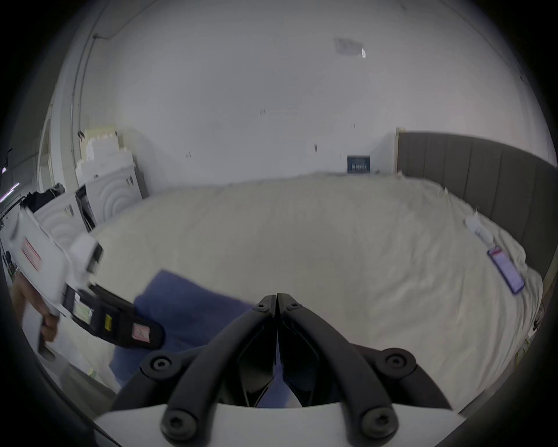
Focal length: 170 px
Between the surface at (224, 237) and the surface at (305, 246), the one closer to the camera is the surface at (305, 246).
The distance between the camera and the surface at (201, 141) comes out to 1076 millimeters.
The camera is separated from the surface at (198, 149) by 1109 millimeters.
